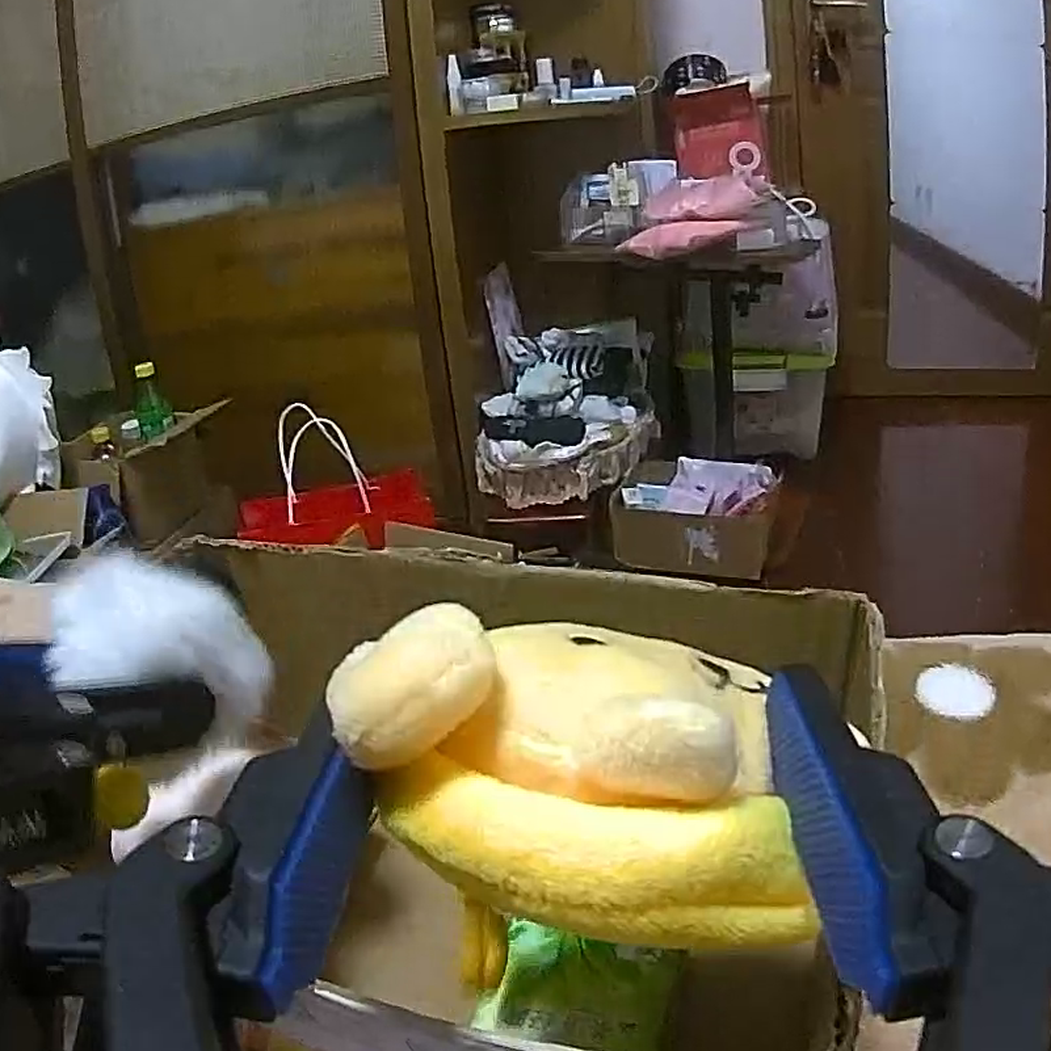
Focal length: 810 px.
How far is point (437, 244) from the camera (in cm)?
121.3
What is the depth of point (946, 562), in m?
1.250
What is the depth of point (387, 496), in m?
0.923
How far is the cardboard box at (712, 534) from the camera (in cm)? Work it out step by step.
Real size ≈ 23.3 cm
Endpoints: (613, 532), (771, 536)
Apparent size = sqrt((771 - 613)^2 + (536 - 532)^2) = 158 px
Depth = focal length * real size / apparent size = 810 * 23.3 / 158 = 119.4 cm
